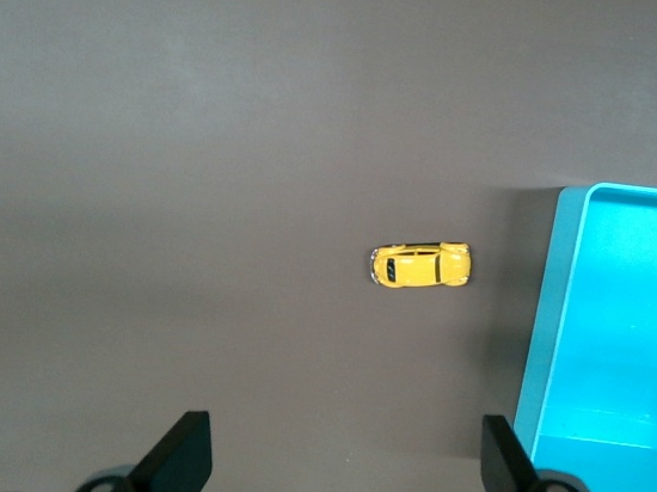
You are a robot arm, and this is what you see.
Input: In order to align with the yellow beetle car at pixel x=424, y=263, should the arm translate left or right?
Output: Horizontally, the yellow beetle car at pixel x=424, y=263 is offset from the gripper to the right.
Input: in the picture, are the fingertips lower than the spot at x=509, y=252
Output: Yes.
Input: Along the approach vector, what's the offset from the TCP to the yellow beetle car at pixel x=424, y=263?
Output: The forward distance from the fingertips along the approach axis to the yellow beetle car at pixel x=424, y=263 is 33.4 centimetres.
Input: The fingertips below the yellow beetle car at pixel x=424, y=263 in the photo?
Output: Yes.
